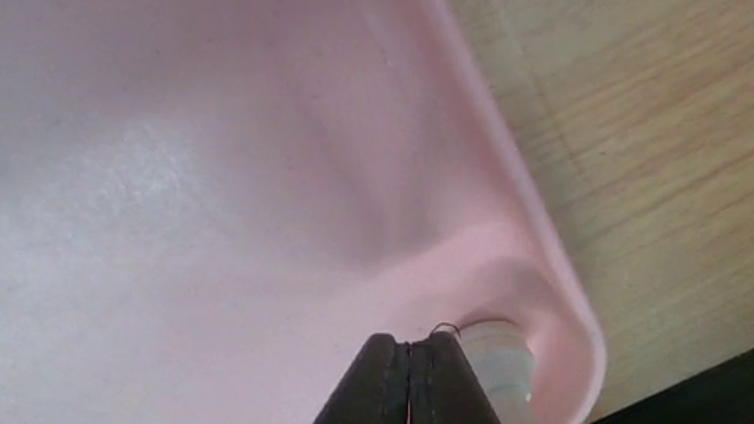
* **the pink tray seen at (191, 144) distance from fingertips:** 45 mm
